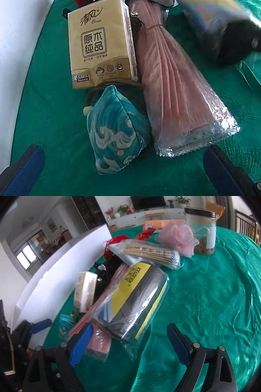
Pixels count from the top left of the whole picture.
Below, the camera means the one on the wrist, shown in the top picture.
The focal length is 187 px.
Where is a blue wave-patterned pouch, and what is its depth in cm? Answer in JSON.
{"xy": [117, 130], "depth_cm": 10.4}
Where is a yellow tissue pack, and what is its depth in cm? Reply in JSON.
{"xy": [101, 41], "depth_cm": 14.5}
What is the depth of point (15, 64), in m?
0.181
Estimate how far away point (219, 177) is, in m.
0.082
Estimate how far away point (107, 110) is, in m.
0.106
